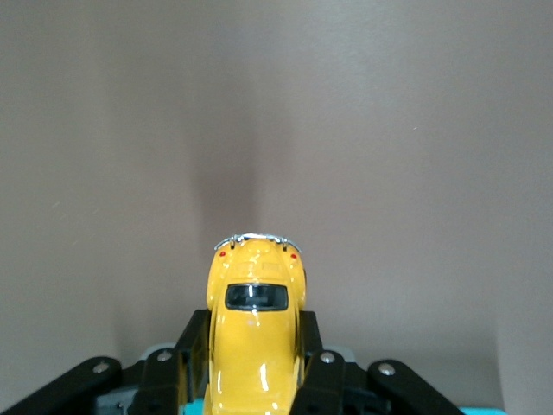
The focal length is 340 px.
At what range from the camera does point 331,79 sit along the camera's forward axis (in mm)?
263

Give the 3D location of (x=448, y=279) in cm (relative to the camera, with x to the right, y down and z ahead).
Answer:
(14.1, 5.9, 27.6)

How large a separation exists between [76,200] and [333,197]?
0.722ft

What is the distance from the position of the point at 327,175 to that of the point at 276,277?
145mm

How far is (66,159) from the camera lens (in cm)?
28.4

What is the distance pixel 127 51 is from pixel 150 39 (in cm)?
2.2

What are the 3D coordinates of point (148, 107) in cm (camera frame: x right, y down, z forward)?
(-10.7, -8.3, 27.4)

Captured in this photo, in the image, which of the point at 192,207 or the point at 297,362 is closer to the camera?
the point at 297,362

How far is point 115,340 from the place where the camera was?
0.301 meters

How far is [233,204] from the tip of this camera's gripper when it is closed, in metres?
0.135

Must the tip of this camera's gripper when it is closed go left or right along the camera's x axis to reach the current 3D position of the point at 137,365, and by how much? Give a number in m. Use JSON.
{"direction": "left", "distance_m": 0.040}

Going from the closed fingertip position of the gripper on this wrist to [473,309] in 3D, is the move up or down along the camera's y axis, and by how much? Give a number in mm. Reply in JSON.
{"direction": "down", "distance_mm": 24}

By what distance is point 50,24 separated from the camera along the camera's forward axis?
0.887ft

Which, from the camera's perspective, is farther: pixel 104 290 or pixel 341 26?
pixel 104 290

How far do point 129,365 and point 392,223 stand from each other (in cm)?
26.7

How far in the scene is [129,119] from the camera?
276 millimetres

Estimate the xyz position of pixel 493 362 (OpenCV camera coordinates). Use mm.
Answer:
(184, 131, 283)

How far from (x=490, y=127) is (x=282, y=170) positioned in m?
0.167

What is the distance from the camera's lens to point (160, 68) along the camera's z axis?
0.884ft

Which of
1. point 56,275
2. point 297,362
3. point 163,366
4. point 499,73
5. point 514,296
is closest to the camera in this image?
point 163,366

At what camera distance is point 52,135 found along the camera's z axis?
0.924ft

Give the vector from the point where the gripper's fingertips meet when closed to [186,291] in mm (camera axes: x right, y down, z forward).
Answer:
(-70, 13, 128)

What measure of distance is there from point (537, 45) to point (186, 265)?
327 millimetres

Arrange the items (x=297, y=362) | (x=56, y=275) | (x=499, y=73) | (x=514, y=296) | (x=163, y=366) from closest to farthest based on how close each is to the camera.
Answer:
(x=163, y=366) → (x=297, y=362) → (x=499, y=73) → (x=514, y=296) → (x=56, y=275)

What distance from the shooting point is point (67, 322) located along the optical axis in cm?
30.2

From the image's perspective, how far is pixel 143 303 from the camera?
0.296m
